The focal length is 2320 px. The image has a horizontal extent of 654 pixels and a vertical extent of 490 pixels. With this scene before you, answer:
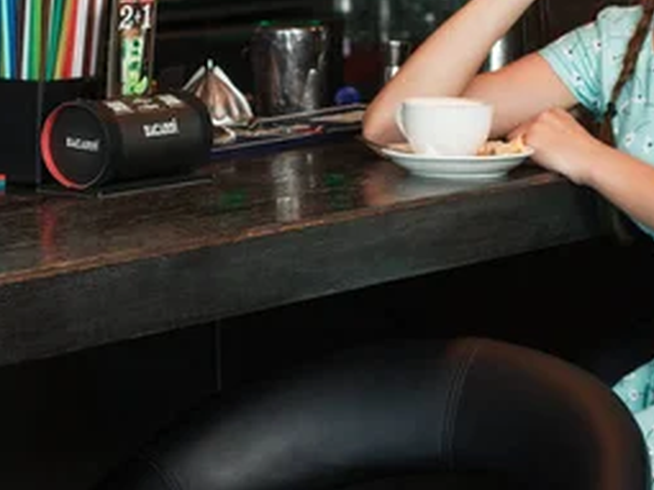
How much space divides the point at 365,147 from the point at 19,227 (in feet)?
2.12

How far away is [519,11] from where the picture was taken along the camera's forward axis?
102 inches

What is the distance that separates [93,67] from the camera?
234 centimetres

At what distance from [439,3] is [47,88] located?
10.3ft

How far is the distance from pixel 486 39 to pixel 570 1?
17.9 inches

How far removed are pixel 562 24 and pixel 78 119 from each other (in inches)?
37.6

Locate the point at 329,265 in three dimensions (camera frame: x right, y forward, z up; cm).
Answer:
(0, 204, -2)

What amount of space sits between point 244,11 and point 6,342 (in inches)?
131

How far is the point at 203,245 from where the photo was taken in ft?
6.31

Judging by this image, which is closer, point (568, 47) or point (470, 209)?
point (470, 209)

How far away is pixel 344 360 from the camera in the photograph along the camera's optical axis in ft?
6.65

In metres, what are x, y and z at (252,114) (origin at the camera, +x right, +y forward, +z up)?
(-0.09, 2.80, 0.16)

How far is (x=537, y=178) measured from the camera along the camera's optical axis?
2318 mm

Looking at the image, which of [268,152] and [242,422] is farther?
[268,152]

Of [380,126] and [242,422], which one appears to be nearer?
[242,422]

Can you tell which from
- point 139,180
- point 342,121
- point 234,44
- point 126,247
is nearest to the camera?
point 126,247

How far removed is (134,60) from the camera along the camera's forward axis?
7.78 feet

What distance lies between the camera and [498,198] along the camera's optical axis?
2.24 metres

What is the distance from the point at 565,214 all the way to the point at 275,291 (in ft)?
1.41

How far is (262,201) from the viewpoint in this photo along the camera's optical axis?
85.9 inches

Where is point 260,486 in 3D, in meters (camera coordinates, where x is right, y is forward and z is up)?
(-0.06, 1.98, -0.20)

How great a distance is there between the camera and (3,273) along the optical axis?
5.86 feet

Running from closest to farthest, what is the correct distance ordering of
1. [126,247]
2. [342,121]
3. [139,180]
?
[126,247]
[139,180]
[342,121]
